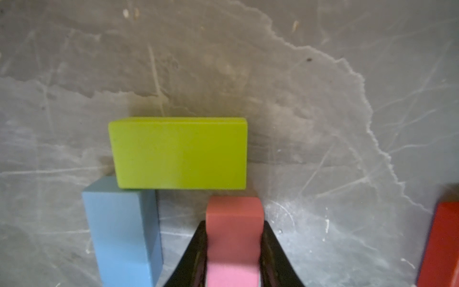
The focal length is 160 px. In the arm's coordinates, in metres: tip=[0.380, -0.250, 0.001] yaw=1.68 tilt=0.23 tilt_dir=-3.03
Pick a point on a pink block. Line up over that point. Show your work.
Pink block: pixel (233, 269)
Spot straight below the gripper: (230, 229)
Offset right in the picture ~ 0.001 m
Offset up in the picture ~ -0.009 m
Picture right, in the arm's axes = (cos(yaw), sin(yaw)) = (cos(1.68), sin(1.68)) = (-0.109, 0.994)
Picture up, in the arm's axes = (-sin(yaw), cos(yaw)) = (-0.994, -0.109)
Move = offset right * picture right + offset up * picture up = 0.001 * (-0.109, 0.994) + (-0.009) * (-0.994, -0.109) = (0.009, 0.002) m
New position = tip + move = (0.380, -0.250) + (0.009, 0.002) = (0.389, -0.248) m
Distance to move = sqrt(0.009**2 + 0.002**2) = 0.009 m
Lined up before the move (within 0.02 m)? 0.009 < 0.02, so yes
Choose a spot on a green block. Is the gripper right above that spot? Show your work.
Green block: pixel (178, 152)
Spot straight below the gripper: (230, 229)
Offset right in the picture ~ -0.024 m
Offset up in the picture ~ 0.050 m
Picture right, in the arm's axes = (cos(yaw), sin(yaw)) = (cos(1.68), sin(1.68)) = (-0.109, 0.994)
Picture up, in the arm's axes = (-sin(yaw), cos(yaw)) = (-0.994, -0.109)
Move = offset right * picture right + offset up * picture up = -0.024 * (-0.109, 0.994) + 0.050 * (-0.994, -0.109) = (-0.047, -0.029) m
New position = tip + move = (0.380, -0.250) + (-0.047, -0.029) = (0.333, -0.279) m
Distance to move = sqrt((-0.047)**2 + (-0.029)**2) = 0.055 m
Lined up (within 0.02 m)? 0.055 >= 0.02, so no
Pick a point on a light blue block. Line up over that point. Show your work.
Light blue block: pixel (121, 231)
Spot straight below the gripper: (230, 229)
Offset right in the picture ~ -0.056 m
Offset up in the picture ~ 0.010 m
Picture right, in the arm's axes = (cos(yaw), sin(yaw)) = (cos(1.68), sin(1.68)) = (-0.109, 0.994)
Picture up, in the arm's axes = (-sin(yaw), cos(yaw)) = (-0.994, -0.109)
Move = offset right * picture right + offset up * picture up = -0.056 * (-0.109, 0.994) + 0.010 * (-0.994, -0.109) = (-0.004, -0.057) m
New position = tip + move = (0.380, -0.250) + (-0.004, -0.057) = (0.376, -0.307) m
Distance to move = sqrt((-0.004)**2 + (-0.057)**2) = 0.057 m
Lined up before the move (within 0.02 m)? 0.057 >= 0.02, so no
